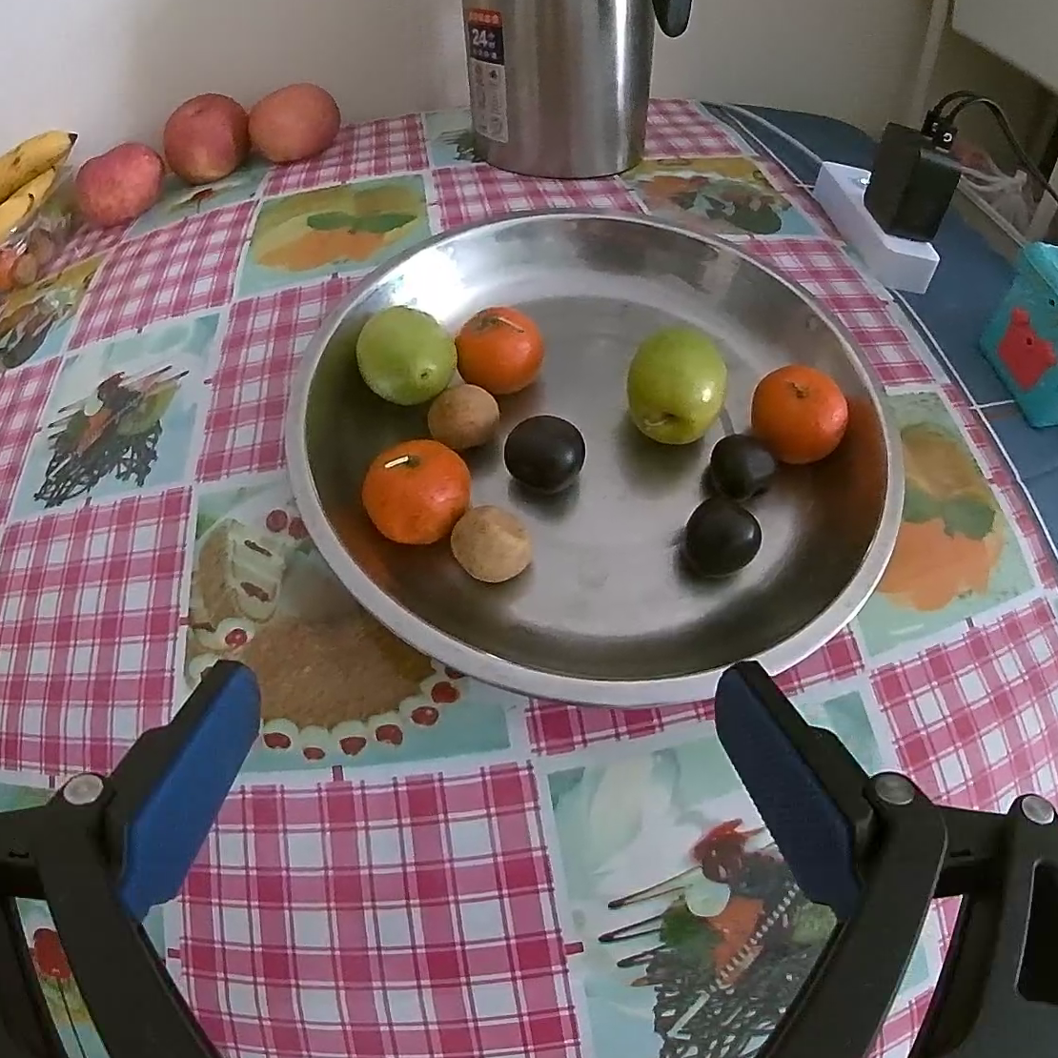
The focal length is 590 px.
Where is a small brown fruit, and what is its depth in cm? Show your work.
Location: (494, 548)
Edge pixels: (463, 516), (520, 572)
Span in pixels = √((520 - 463)² + (572 - 516)²) = 80 px
Real span ≈ 2.6 cm
Depth = focal length × real span / span in pixels = 590 × 2.6 / 80 = 19.2 cm
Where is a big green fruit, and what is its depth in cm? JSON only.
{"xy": [674, 384], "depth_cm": 19.9}
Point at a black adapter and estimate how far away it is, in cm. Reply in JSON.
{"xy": [912, 187], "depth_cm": 23.1}
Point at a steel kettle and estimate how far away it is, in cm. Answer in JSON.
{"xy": [558, 113], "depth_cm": 30.7}
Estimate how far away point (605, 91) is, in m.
0.294
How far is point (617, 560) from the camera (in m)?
0.201
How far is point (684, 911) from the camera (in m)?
0.134
